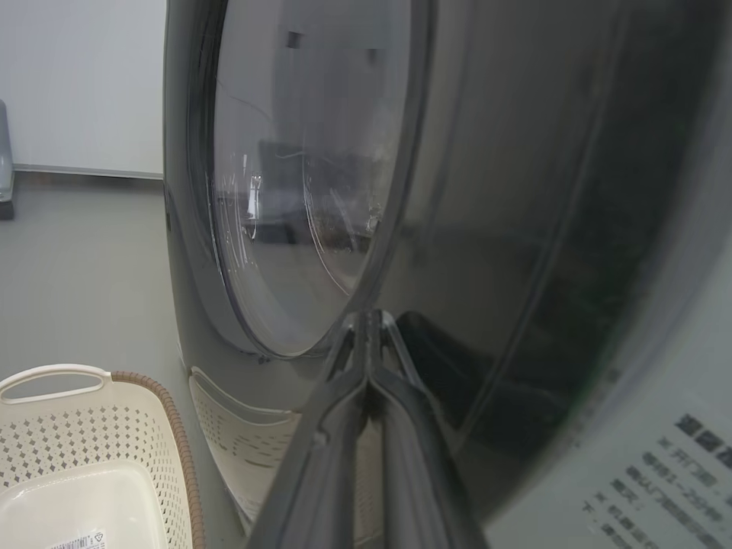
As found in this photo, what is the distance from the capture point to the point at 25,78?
0.84m

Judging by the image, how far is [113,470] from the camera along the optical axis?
437 millimetres

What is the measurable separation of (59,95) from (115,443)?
0.90 m

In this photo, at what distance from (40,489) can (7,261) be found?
579 millimetres

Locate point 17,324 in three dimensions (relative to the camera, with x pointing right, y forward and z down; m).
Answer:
(-0.604, 0.639, 0.087)

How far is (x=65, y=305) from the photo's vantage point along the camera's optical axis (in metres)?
0.71

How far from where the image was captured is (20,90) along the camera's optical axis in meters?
0.84

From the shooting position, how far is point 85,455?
0.42m

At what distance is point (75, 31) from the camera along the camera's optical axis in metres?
0.83

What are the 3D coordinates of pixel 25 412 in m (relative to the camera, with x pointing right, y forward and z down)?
(-0.352, 0.381, 0.143)

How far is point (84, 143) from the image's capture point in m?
0.96

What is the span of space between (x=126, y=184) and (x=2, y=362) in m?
0.83

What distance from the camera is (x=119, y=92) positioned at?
93.9cm

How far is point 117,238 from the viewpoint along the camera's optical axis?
961mm

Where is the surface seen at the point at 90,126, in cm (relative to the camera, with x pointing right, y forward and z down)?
(-70.4, 95.0, -37.7)

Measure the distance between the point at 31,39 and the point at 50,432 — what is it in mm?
898

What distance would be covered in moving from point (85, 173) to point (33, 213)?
160mm

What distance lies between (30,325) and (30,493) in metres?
0.35
